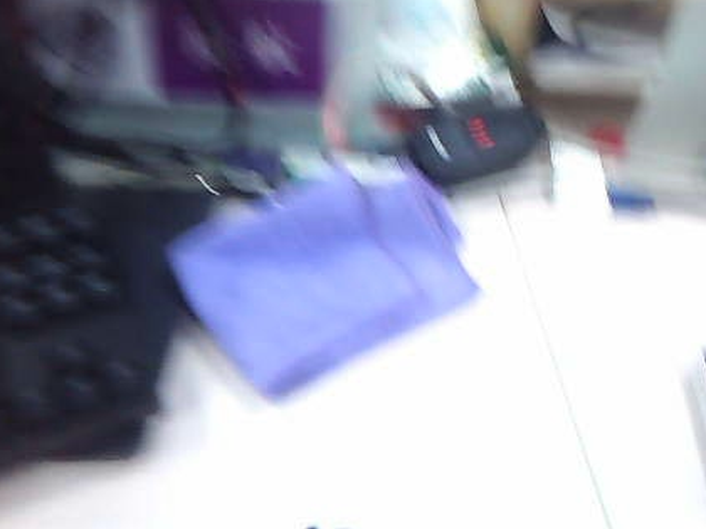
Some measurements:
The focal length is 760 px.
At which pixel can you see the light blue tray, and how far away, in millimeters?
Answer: This image doesn't seem to have a light blue tray in it.
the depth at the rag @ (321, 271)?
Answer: 472 mm.
